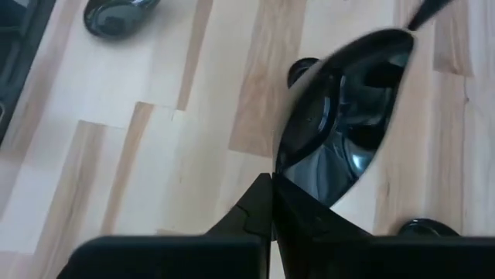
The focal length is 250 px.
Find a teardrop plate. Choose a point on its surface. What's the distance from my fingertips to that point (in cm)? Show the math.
Where the fingertips would meet: at (272, 184), depth: about 10.9 cm
Teardrop plate: at (345, 127), depth: about 10.3 cm
Ahead = object depth - fingertip depth = 10.3 - 10.9 = -0.6 cm
Right of the fingertips: about 2.9 cm
Down from the fingertips: about -2.4 cm
Total distance = sqrt(ahead^2 + right^2 + down^2) = sqrt((-0.6)^2 + 2.9^2 + (-2.4)^2) = 3.8 cm
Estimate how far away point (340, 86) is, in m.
0.096
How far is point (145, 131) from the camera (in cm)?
21.5
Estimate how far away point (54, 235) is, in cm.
19.6
